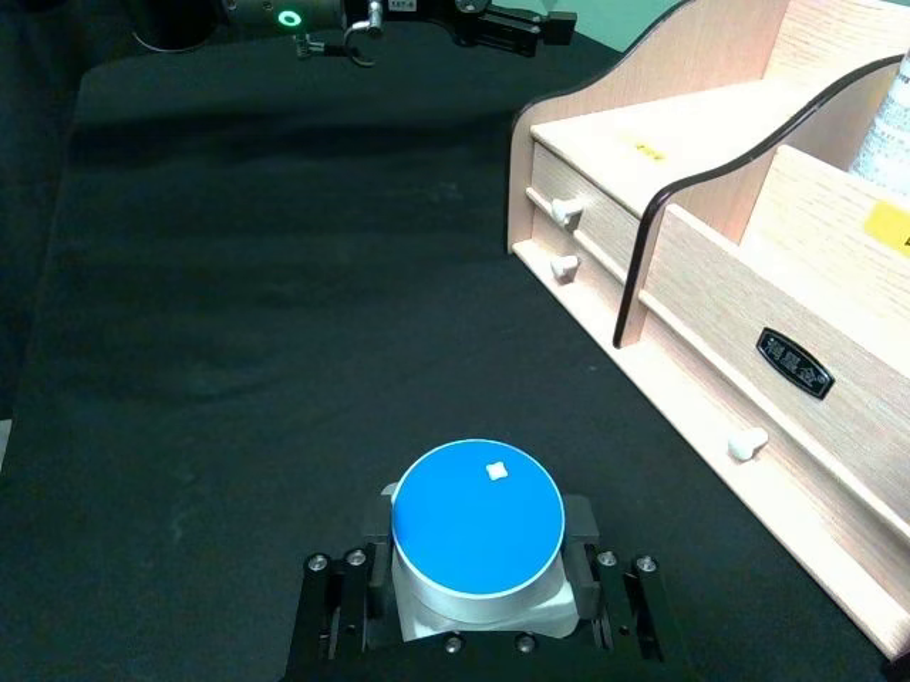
How much jaw opening does the blue lid require in inches? Roughly is fine. Tell me briefly.

The true width of the blue lid is 2 inches.

Give me the depth of the blue lid. [inches] Roughly is fine. Tell me briefly.

In camera coordinates, the blue lid has a depth of 6 inches.

